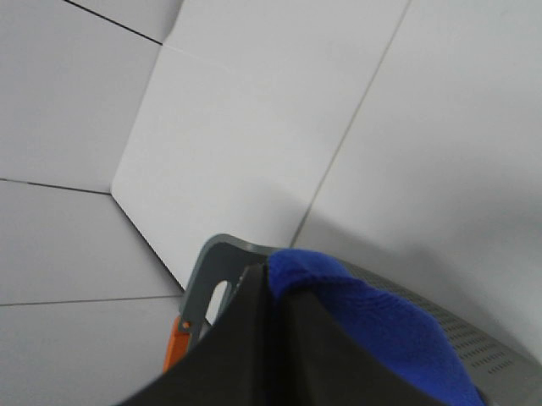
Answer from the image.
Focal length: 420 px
Input: If I drew a straight line from the grey perforated plastic basket at (486, 359) to the surface at (431, 227), how long would it be (cm)?
Output: About 17.6 cm
Input: Given 60 cm, is the grey perforated plastic basket at (486, 359) nearer the camera than that? Return a boolean.
Output: True
Input: How far would I have to move to get from the surface at (467, 273) to the surface at (135, 197) in a straight line (cm)?
Output: About 78.6 cm
Input: Tell me the distance from the camera to the surface at (400, 279). Give it in cm.
Output: About 53.0 cm
Input: Distance from camera: which is greater, the surface at (529, 296) or the surface at (97, 191)?
Output: The surface at (97, 191)
Input: Find the distance between the surface at (81, 270) and the camera. Give it in cm.
Output: About 77.5 cm
